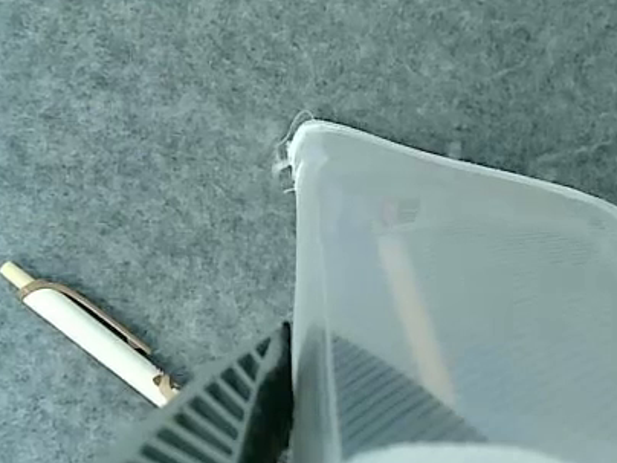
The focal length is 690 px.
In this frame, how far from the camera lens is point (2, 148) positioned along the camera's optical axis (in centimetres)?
25.2

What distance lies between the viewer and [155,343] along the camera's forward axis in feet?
0.826

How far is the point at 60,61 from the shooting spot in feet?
0.828

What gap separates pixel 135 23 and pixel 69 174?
0.058 m

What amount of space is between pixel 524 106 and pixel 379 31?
0.060 m

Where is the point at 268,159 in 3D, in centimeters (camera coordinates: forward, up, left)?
(25.2, 2.6, 1.4)

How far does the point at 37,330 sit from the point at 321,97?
0.131 meters

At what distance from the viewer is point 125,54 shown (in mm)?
252

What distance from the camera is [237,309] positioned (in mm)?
252

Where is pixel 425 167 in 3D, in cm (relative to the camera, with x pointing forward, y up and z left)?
(25.3, 2.4, -4.3)

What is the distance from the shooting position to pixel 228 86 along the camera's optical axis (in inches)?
9.93

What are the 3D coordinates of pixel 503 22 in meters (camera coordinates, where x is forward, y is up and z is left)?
(0.251, 0.076, -0.071)

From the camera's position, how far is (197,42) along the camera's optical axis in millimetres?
252

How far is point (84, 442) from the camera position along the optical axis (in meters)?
0.252

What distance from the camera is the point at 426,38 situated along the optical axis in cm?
25.1

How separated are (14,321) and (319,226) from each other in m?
0.113

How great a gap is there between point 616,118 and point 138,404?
203 millimetres

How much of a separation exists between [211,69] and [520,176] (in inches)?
4.64
